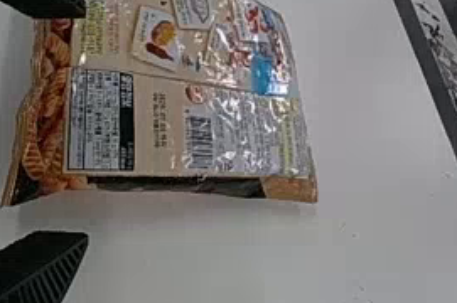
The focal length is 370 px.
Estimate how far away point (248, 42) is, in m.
0.284
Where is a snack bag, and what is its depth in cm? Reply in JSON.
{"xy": [161, 110], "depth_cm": 22.3}
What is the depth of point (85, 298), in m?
0.201
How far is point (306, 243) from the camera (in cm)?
28.8
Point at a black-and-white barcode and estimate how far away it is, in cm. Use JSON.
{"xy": [198, 125], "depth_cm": 23.3}
